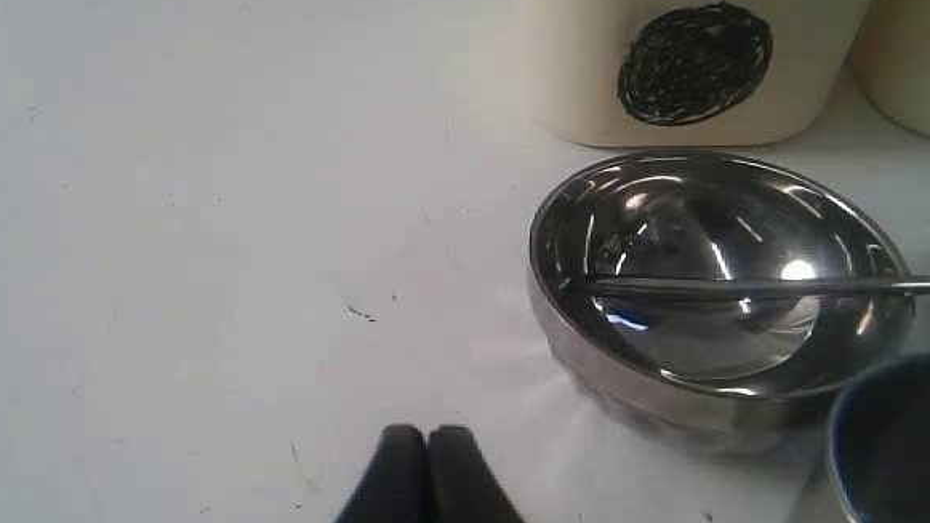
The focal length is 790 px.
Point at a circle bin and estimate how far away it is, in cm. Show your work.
Position in the image: (689, 37)
Edges: (522, 35), (853, 35)
Size in pixels = 853 − 522 = 331 px
True size ≈ 14.6 cm
Distance from the camera = focal length × true size / size in pixels = 790 × 14.6 / 331 = 34.8 cm
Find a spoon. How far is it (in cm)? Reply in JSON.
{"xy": [753, 288], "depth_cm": 25.7}
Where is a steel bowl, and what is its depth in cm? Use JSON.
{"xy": [706, 344], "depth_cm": 26.5}
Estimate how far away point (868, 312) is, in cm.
24.2
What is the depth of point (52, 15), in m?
0.55
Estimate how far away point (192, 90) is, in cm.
46.4
